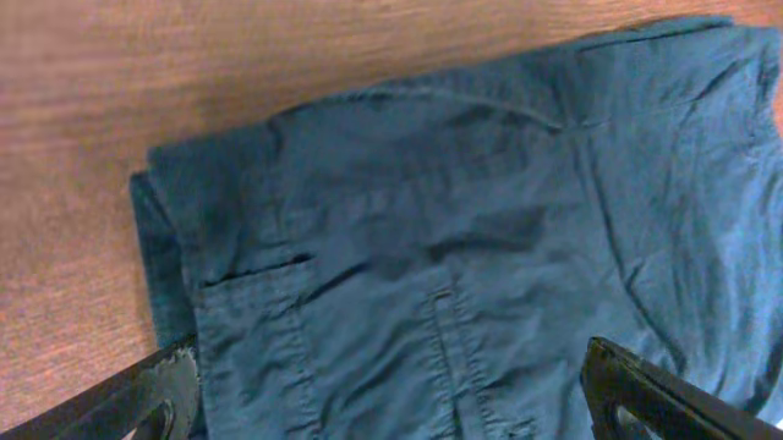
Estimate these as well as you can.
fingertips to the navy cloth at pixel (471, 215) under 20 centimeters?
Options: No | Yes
Yes
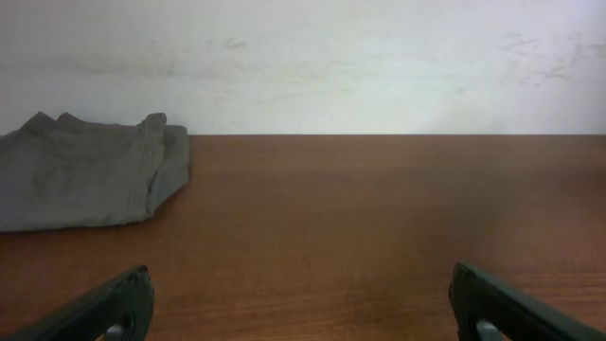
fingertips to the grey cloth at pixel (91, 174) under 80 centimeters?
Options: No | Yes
Yes
